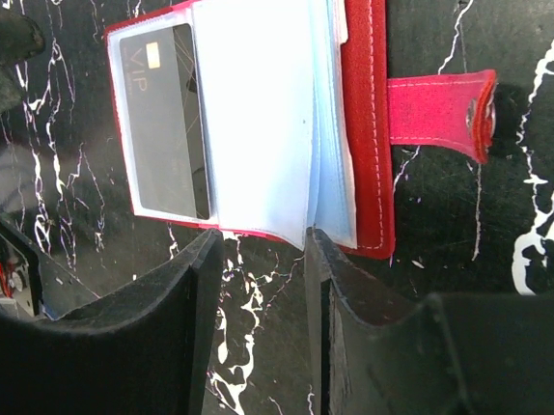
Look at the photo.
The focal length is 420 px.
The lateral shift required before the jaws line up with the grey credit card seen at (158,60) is 0.050m to the left.
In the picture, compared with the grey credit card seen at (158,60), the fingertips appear lower.
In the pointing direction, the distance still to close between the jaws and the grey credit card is 0.090m.
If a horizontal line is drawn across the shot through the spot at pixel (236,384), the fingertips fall above it.
